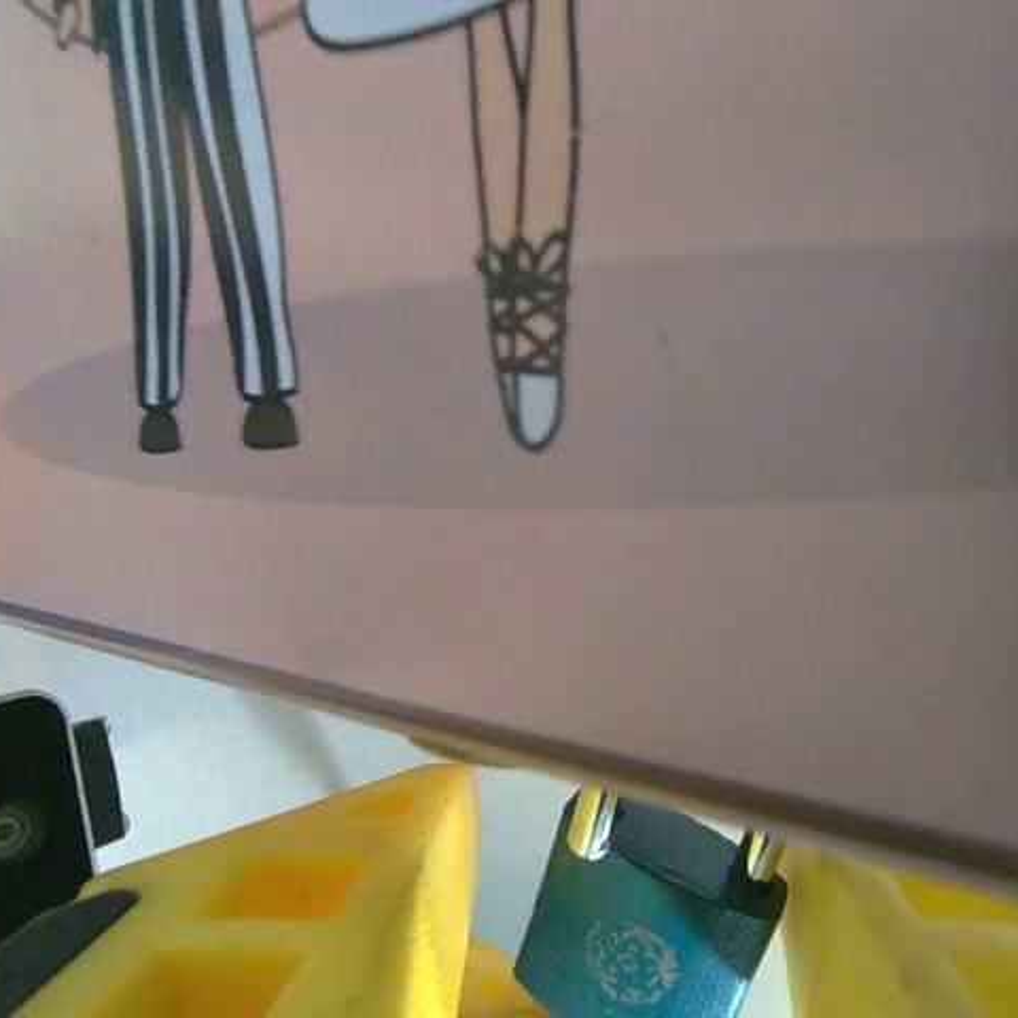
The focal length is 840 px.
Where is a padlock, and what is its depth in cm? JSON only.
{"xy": [637, 934], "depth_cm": 8.2}
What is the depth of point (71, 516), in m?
0.075
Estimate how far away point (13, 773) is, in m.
0.133
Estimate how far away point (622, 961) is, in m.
0.083
